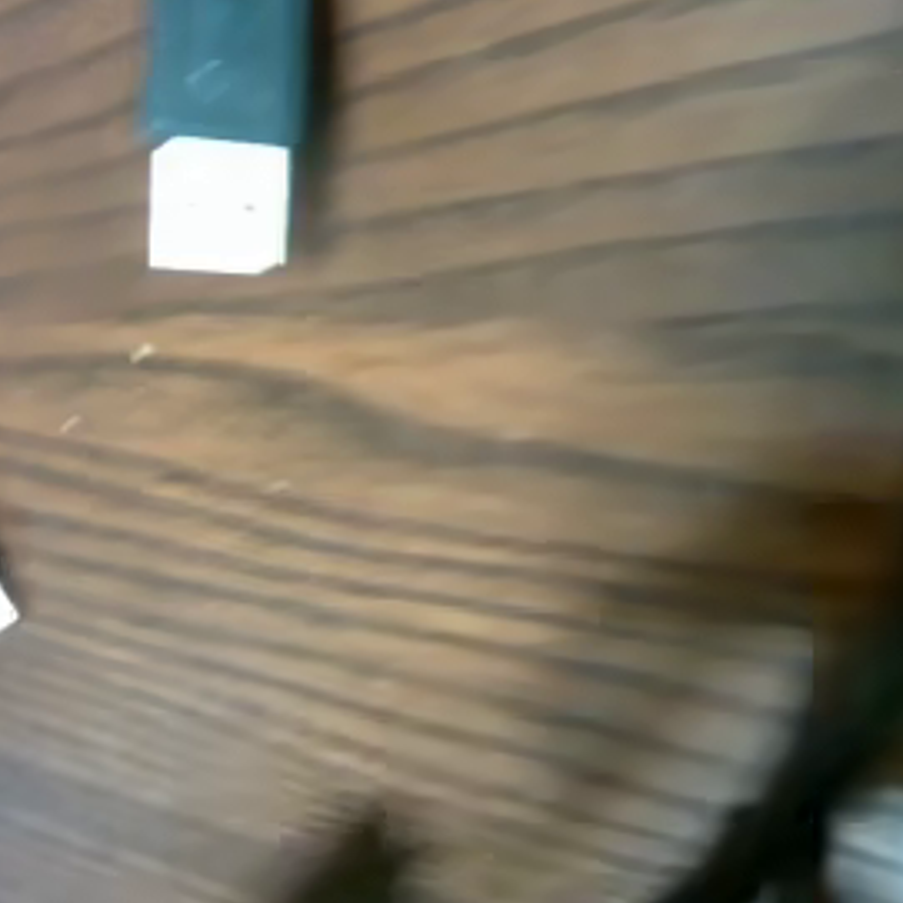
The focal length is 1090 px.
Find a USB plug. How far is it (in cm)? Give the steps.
Location: (224, 94)
Opposite edges: (148, 68), (308, 68)
Apparent size = 308 − 148 = 160 px
Physical size ≈ 1.6 cm
Distance = focal length × physical size ÷ apparent size = 1090 × 1.6 ÷ 160 = 10.9 cm
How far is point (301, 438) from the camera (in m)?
0.130
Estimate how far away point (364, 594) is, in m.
0.131
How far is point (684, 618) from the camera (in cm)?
11.1
